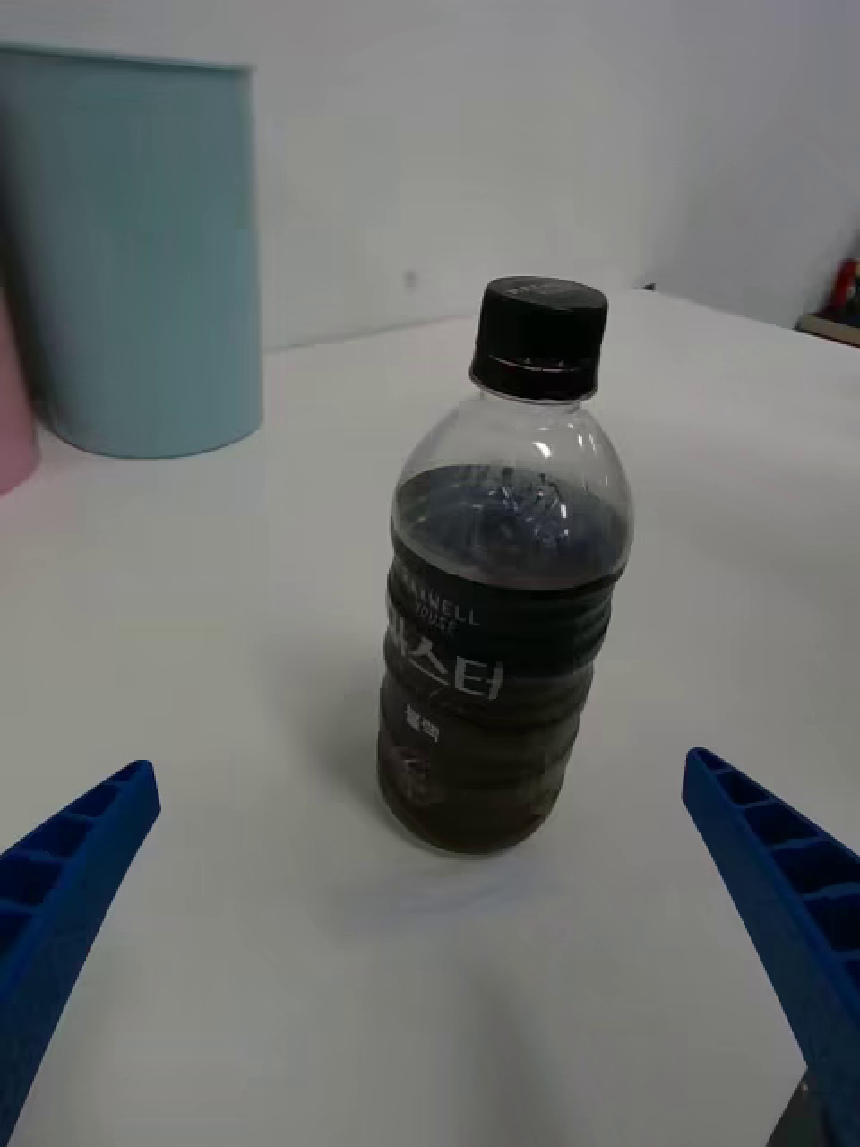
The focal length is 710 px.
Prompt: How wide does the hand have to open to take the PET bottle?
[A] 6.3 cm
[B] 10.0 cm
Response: [A]

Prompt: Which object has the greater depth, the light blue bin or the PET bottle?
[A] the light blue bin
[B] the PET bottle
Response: [A]

